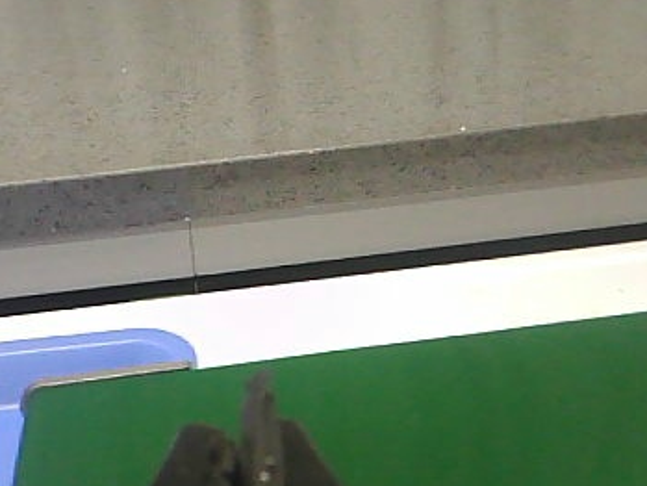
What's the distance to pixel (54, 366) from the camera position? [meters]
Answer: Estimated at 0.498 meters.
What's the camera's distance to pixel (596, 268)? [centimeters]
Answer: About 61.4 centimeters.
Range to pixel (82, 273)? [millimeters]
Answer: That's 594 millimeters.
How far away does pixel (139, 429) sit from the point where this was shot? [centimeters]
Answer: That's 38.6 centimeters.
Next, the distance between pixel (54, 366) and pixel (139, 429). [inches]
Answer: roughly 5.3 inches
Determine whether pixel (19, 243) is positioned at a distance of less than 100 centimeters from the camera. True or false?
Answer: true
